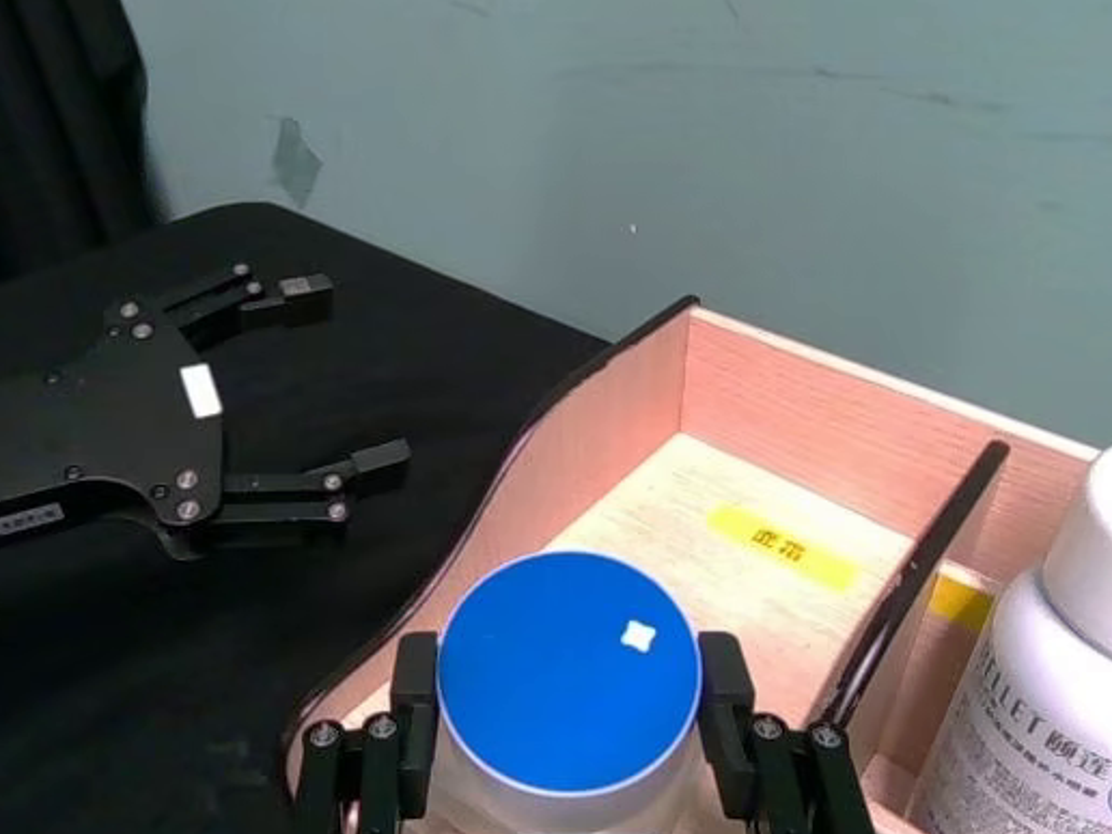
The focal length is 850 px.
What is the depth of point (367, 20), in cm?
55.6
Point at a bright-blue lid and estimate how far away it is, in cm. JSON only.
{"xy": [613, 710], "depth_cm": 14.5}
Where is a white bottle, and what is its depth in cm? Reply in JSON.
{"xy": [1074, 768], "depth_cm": 14.8}
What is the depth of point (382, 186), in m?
0.630
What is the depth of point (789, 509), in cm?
28.7
